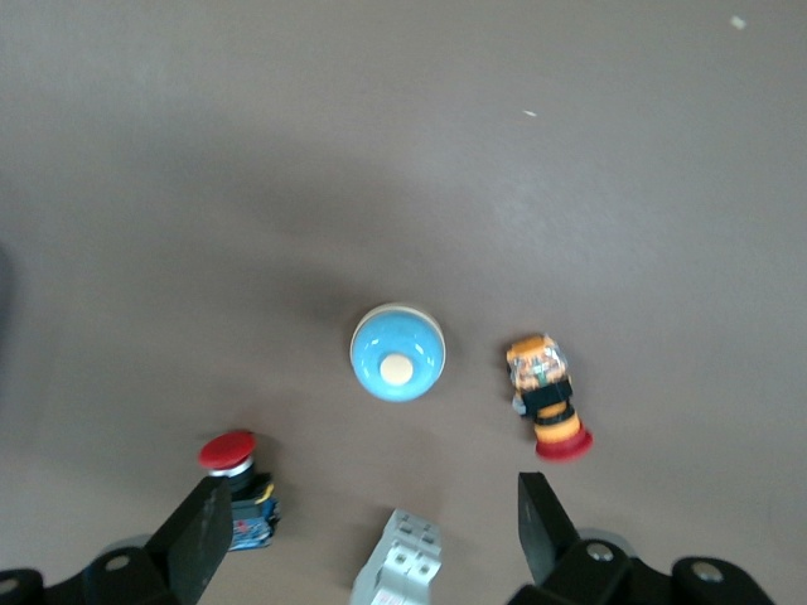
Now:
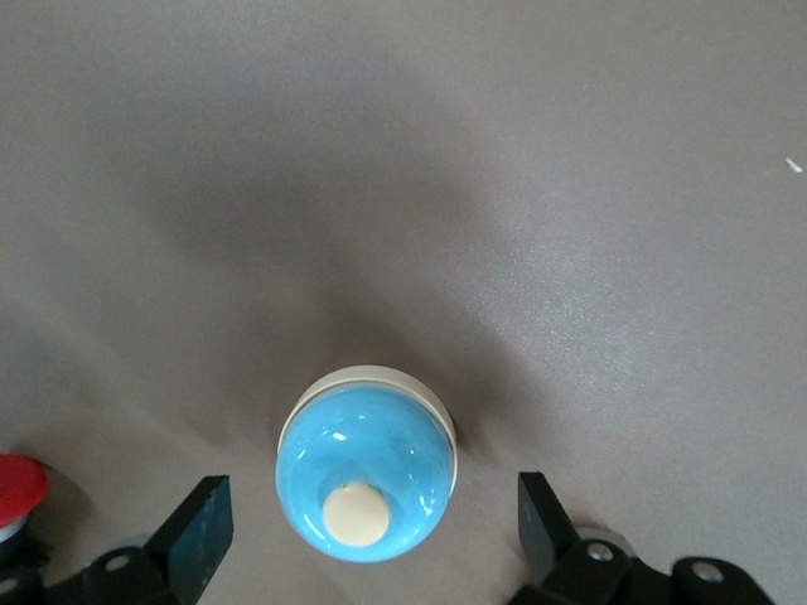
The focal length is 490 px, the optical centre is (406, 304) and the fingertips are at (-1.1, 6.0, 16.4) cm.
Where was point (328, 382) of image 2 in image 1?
[369, 315]
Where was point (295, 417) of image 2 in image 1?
[357, 337]
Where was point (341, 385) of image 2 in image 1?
[376, 314]
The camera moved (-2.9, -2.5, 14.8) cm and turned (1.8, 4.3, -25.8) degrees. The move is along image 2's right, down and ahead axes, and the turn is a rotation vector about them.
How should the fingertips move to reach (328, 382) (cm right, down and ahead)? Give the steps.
In image 1: (369, 315)
Lens distortion: small
With the camera's turn undone = (369, 315) rotated by (-1.8, -4.3, 25.8) degrees = (328, 305)
Disparity in y = 305 - 382 = -77 px
Pixels from centre = 305 - 304 = 1 px
Depth = (focal length × move down - pixels from centre × move ahead) / disparity = (490 × (-2.5) - 1 × 14.8) / (-77) = (-1225 - 14.8) / (-77) = -1239.8 / (-77) = 16.1 cm
Right of the camera = (x - centre x) × depth / focal length = (328 - 406) × 16.1 / 490 = -2.6 cm
Down from the camera = (y - centre y) × depth / focal length = (382 - 304) × 16.1 / 490 = 2.6 cm
From the fingertips = (right, down, depth) - fingertips = (-2.6, 2.6, 16.1) - (-1.1, 6.0, 16.4) = (-1.5, -3.4, -0.3) cm
Between the fingers? no
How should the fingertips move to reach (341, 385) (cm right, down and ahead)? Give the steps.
In image 1: (376, 314)
Lens distortion: small
With the camera's turn undone = (376, 314) rotated by (-1.8, -4.3, 25.8) degrees = (335, 307)
Disparity in y = 307 - 385 = -78 px
Pixels from centre = 307 - 304 = 3 px
Depth = (focal length × move down - pixels from centre × move ahead) / disparity = (490 × (-2.5) - 3 × 14.8) / (-78) = (-1225 - 44.4) / (-78) = -1269.4 / (-78) = 16.3 cm
Right of the camera = (x - centre x) × depth / focal length = (341 - 406) × 16.3 / 490 = -2.2 cm
Down from the camera = (y - centre y) × depth / focal length = (385 - 304) × 16.3 / 490 = 2.7 cm
From the fingertips = (right, down, depth) - fingertips = (-2.2, 2.7, 16.3) - (-1.1, 6.0, 16.4) = (-1.1, -3.3, -0.1) cm
Between the fingers? no
